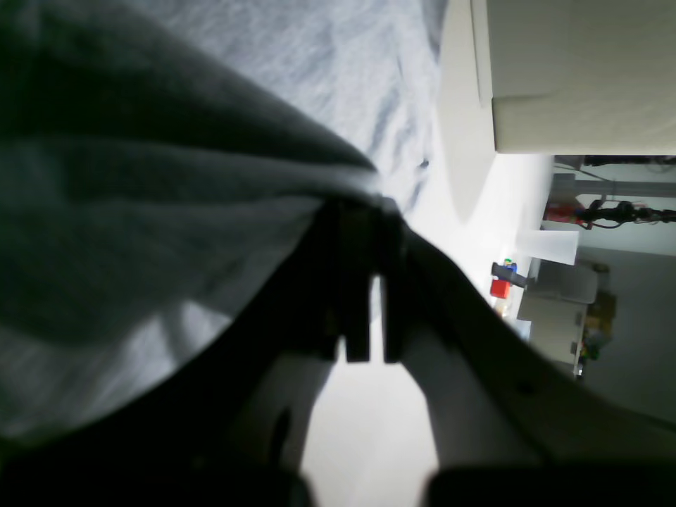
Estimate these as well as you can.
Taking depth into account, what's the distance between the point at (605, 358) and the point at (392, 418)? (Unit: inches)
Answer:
172.1 inches
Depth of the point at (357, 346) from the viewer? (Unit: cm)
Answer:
10.1 centimeters
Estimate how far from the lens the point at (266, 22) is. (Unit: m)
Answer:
0.193 meters
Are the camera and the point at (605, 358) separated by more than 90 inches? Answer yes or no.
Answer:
yes
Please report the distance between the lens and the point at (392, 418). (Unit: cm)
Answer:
42.7 centimeters
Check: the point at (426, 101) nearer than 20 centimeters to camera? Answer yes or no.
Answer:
no
